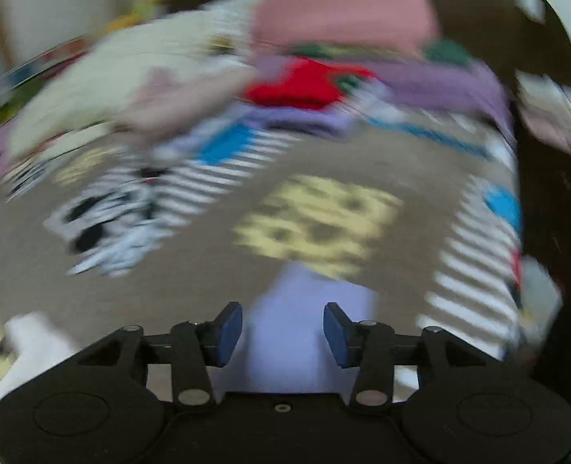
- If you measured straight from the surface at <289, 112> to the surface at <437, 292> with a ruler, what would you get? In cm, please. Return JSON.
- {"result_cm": 35.8}
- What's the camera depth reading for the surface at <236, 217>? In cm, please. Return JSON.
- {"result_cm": 33.5}
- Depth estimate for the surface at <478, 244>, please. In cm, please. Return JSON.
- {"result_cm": 26.0}
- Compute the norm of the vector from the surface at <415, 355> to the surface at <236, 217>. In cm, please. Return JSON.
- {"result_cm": 27.3}
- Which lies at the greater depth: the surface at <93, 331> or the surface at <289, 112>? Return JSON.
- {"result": "surface at <289, 112>"}
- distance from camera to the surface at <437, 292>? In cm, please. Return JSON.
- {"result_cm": 23.1}
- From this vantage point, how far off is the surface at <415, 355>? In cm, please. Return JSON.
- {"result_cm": 8.6}
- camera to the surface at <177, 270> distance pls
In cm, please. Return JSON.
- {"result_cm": 28.5}
